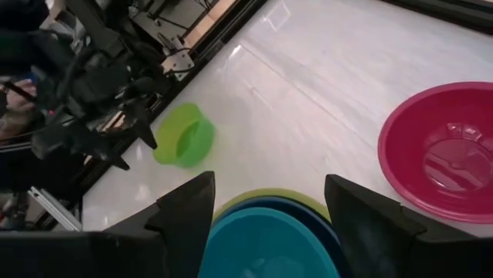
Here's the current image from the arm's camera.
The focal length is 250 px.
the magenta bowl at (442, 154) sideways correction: right: 17.2 cm
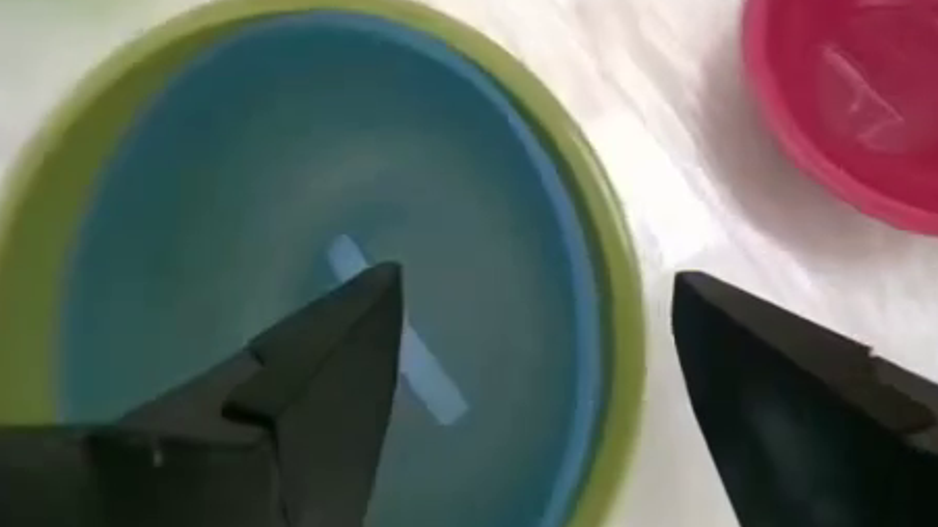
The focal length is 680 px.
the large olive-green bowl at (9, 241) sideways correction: left: 14.4 cm
